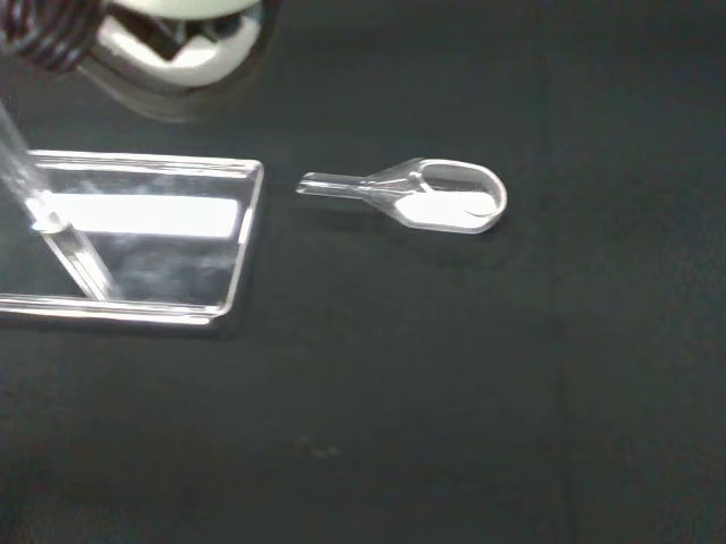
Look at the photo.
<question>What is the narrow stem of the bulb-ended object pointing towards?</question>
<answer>Its stem points left, towards the clear tray next to it.</answer>
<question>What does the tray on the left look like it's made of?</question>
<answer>It seems to be made of clear plastic or glass.</answer>
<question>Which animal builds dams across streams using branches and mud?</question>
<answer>The beaver</answer>
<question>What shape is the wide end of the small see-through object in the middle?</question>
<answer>Rounded, like a bulb</answer>
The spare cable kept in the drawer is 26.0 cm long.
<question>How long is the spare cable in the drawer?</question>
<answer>26.0 cm</answer>
<question>Pixel x=84, y=107 is how far from the camera, in cm? Number only.</question>
<answer>42.6</answer>
